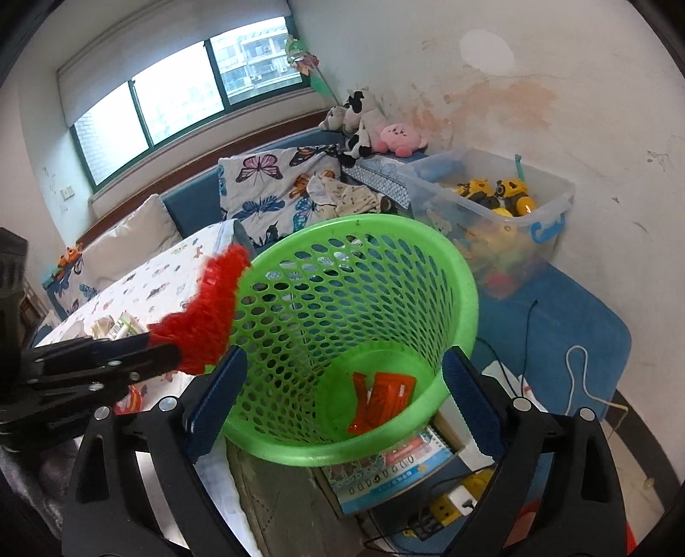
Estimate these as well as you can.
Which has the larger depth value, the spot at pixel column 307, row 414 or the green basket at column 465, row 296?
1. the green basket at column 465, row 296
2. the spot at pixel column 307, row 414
2.

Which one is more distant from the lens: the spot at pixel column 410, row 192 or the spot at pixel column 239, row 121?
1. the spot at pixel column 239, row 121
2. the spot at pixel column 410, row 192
1.

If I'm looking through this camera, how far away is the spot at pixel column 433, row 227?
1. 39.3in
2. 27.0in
2.

